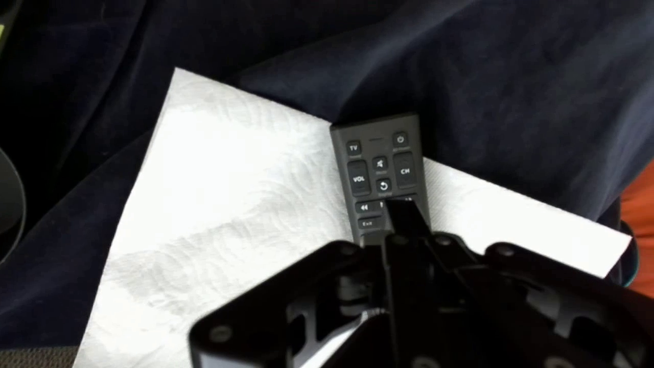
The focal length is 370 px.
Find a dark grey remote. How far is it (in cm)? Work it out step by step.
Pixel: (378, 148)
Edges: (342, 184), (424, 171)
Size in the image = sqrt((424 - 342)**2 + (184 - 171)**2) = 83 px
Real size ~ 4.5 cm
Depth = focal length * real size / size in the image = 370 * 4.5 / 83 = 20.1 cm
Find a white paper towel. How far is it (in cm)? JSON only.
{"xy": [235, 206], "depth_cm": 21.5}
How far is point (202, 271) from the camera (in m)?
0.219
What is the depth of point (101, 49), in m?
0.196
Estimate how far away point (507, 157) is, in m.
0.223
